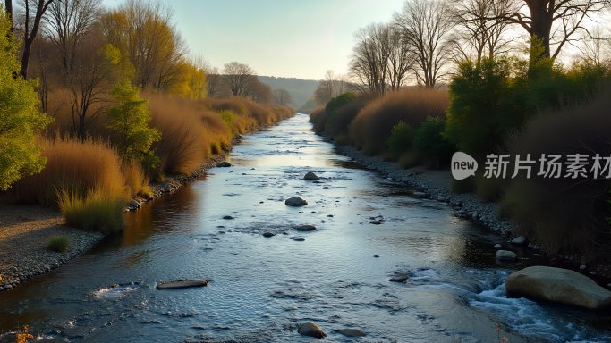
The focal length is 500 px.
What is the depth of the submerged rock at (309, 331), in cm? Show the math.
Edge pixels: (296, 329), (326, 334)
Physical span ≈ 39.3 cm
Span in pixels = sqrt((326 - 296)^2 + (334 - 329)^2) = 30 px
Depth = focal length * physical span / span in pixels = 500 * 39.3 / 30 = 655.0 cm
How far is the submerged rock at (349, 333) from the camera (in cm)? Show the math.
Edge pixels: (335, 332), (364, 332)
Physical span ≈ 38.1 cm
Span in pixels = 364 - 335 = 29 px
Depth = focal length * physical span / span in pixels = 500 * 38.1 / 29 = 656.9 cm
